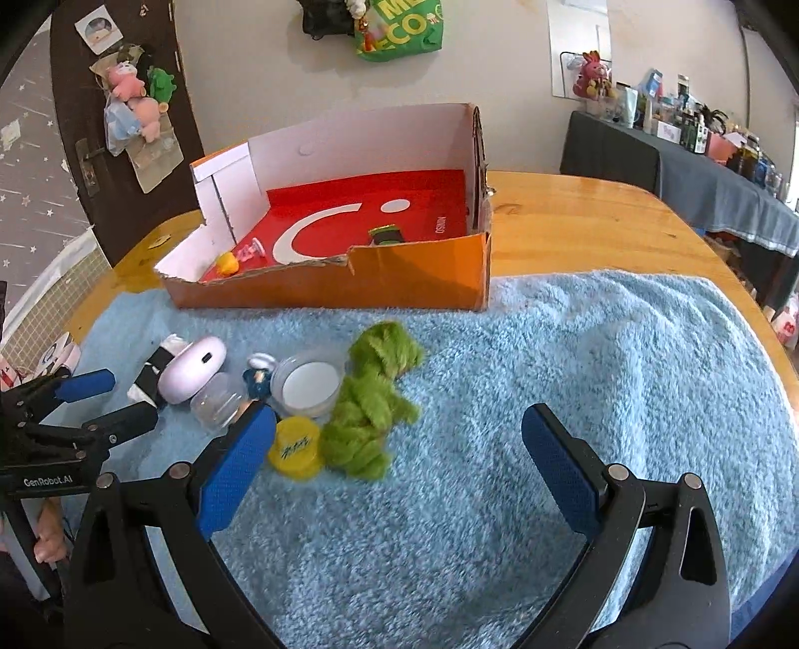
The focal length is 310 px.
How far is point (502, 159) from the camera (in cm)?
99.8
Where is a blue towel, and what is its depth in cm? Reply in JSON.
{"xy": [575, 360], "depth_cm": 14.4}
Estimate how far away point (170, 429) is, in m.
0.144
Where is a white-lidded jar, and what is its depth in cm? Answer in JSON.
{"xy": [310, 385], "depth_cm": 15.1}
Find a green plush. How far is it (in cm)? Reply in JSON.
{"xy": [372, 405], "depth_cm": 12.5}
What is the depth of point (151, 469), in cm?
12.2
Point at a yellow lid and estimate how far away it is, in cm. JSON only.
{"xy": [295, 447], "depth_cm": 12.8}
